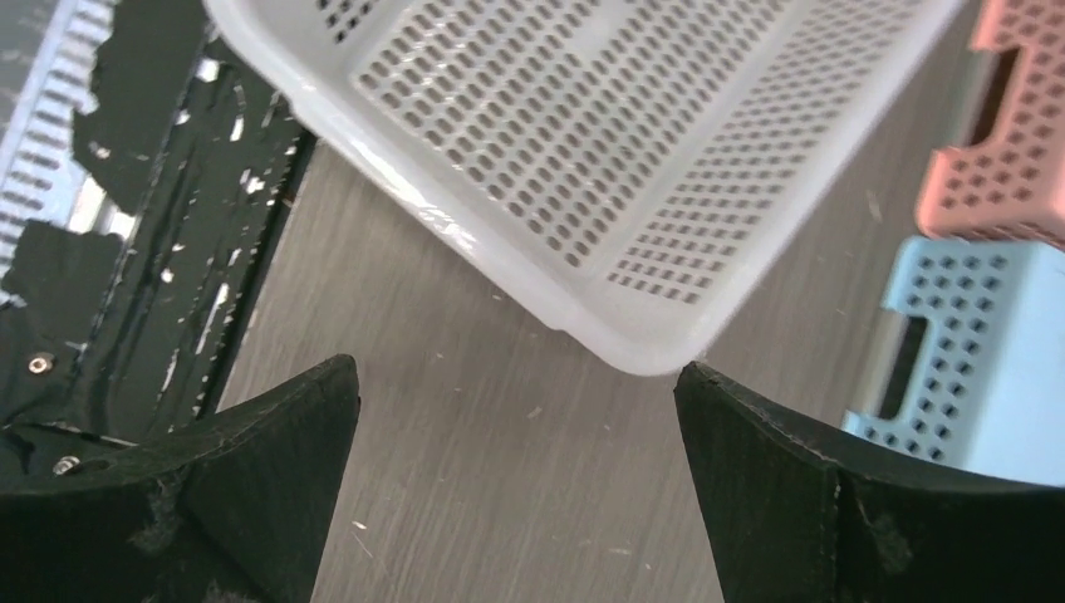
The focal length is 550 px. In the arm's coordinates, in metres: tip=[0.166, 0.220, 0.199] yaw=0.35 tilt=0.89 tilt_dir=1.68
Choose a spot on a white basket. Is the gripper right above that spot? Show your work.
White basket: at (612, 138)
Going straight down, the gripper lands at: (432, 333)
Error right in the image ~ 0.115 m
Error up in the image ~ 0.124 m
Image right, in the arm's axes = (cos(yaw), sin(yaw)) = (cos(0.35), sin(0.35)) = (0.939, 0.343)
Image up, in the arm's axes = (-sin(yaw), cos(yaw)) = (-0.343, 0.939)
Move = error right * image right + error up * image up = 0.115 * (0.939, 0.343) + 0.124 * (-0.343, 0.939) = (0.065, 0.156) m
New position = tip + move = (0.166, 0.220) + (0.065, 0.156) = (0.231, 0.376) m
Distance to move = sqrt(0.065**2 + 0.156**2) = 0.169 m
Lined up (within 0.02 m)? 0.169 >= 0.02, so no
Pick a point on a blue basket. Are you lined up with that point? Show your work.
Blue basket: at (977, 421)
Going straight down, the gripper lands at: (432, 333)
Error right in the image ~ 0.320 m
Error up in the image ~ -0.056 m
Image right, in the arm's axes = (cos(yaw), sin(yaw)) = (cos(0.35), sin(0.35)) = (0.939, 0.343)
Image up, in the arm's axes = (-sin(yaw), cos(yaw)) = (-0.343, 0.939)
Move = error right * image right + error up * image up = 0.320 * (0.939, 0.343) + (-0.056) * (-0.343, 0.939) = (0.320, 0.057) m
New position = tip + move = (0.166, 0.220) + (0.320, 0.057) = (0.486, 0.277) m
Distance to move = sqrt(0.320**2 + 0.057**2) = 0.325 m
Lined up (within 0.02 m)? 0.325 >= 0.02, so no
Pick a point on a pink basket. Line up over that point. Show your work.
Pink basket: at (992, 195)
Going straight down, the gripper lands at: (432, 333)
Error right in the image ~ 0.378 m
Error up in the image ~ 0.091 m
Image right, in the arm's axes = (cos(yaw), sin(yaw)) = (cos(0.35), sin(0.35)) = (0.939, 0.343)
Image up, in the arm's axes = (-sin(yaw), cos(yaw)) = (-0.343, 0.939)
Move = error right * image right + error up * image up = 0.378 * (0.939, 0.343) + 0.091 * (-0.343, 0.939) = (0.324, 0.215) m
New position = tip + move = (0.166, 0.220) + (0.324, 0.215) = (0.490, 0.435) m
Distance to move = sqrt(0.324**2 + 0.215**2) = 0.389 m
Lined up to begin with (within 0.02 m)? 0.389 >= 0.02, so no
